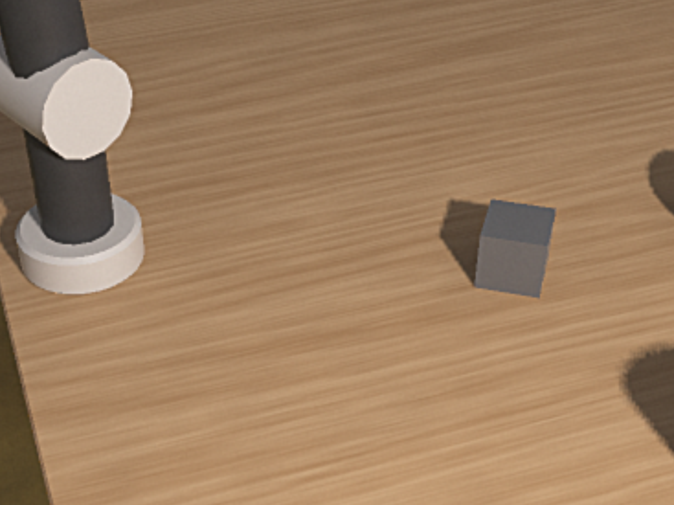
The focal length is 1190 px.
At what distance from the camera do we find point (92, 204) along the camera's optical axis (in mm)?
865

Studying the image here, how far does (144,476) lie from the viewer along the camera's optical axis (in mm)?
742

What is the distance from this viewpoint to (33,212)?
91.0 cm

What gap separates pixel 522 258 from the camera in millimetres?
872

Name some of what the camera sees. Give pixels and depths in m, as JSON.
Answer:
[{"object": "cube", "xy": [515, 248], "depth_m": 0.869}]

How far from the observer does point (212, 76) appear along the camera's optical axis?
115.0cm

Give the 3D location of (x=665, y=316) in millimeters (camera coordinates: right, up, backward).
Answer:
(232, -46, -875)

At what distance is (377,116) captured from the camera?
1.092 meters

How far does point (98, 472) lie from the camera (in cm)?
74.4

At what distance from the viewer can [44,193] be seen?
0.855 metres
